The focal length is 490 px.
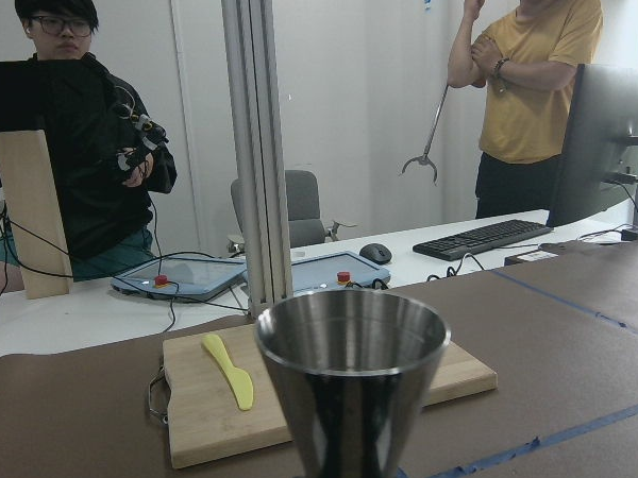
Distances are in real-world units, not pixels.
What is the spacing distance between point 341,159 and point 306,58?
1.888ft

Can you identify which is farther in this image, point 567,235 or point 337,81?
point 337,81

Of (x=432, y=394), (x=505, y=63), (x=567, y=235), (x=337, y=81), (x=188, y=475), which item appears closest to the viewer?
(x=188, y=475)

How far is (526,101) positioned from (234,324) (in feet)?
4.859

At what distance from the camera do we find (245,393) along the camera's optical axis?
0.497 metres

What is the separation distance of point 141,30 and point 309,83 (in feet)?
2.847

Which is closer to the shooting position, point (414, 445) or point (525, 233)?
point (414, 445)

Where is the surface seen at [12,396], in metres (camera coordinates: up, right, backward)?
(-0.179, -0.348, -0.554)

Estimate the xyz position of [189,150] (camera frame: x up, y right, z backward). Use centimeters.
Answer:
(44.7, -65.0, -248.1)

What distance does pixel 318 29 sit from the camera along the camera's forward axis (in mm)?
2614

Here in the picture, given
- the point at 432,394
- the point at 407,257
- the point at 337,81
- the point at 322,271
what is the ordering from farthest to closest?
the point at 337,81 → the point at 407,257 → the point at 322,271 → the point at 432,394

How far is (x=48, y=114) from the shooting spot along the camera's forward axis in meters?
1.109

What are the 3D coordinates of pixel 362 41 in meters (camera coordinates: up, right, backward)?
(1.083, 0.236, -2.720)

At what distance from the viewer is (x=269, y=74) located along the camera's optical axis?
2.144 ft

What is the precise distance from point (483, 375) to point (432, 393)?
0.207 feet

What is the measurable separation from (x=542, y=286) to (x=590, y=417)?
14.06 inches

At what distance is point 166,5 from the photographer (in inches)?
90.83

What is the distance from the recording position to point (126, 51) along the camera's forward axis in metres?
2.286

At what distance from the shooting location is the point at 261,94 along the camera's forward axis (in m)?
0.654

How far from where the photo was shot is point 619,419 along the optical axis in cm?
45.9

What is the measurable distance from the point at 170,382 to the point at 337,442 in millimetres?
392

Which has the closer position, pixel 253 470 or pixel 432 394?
pixel 253 470

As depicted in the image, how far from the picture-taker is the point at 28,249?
1.154 metres
